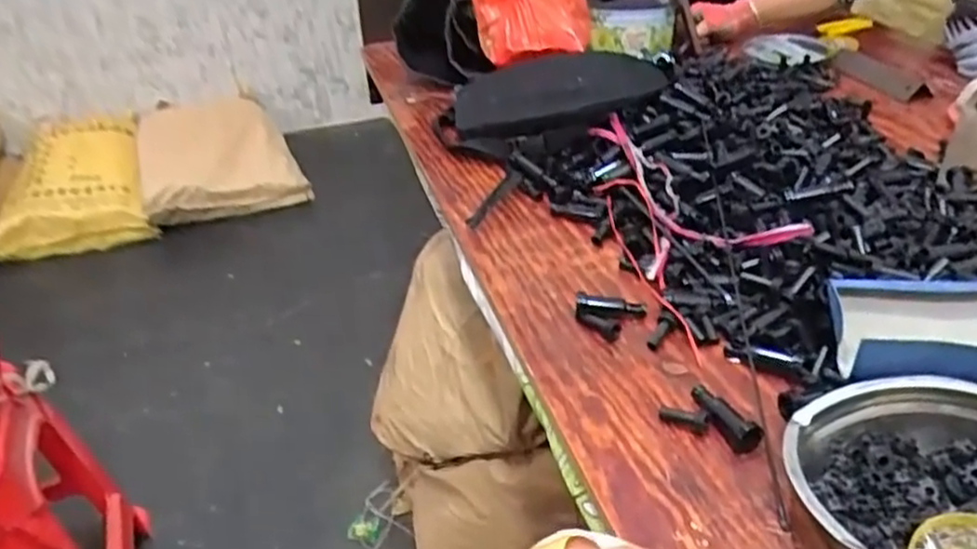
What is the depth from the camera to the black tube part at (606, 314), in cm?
68.7
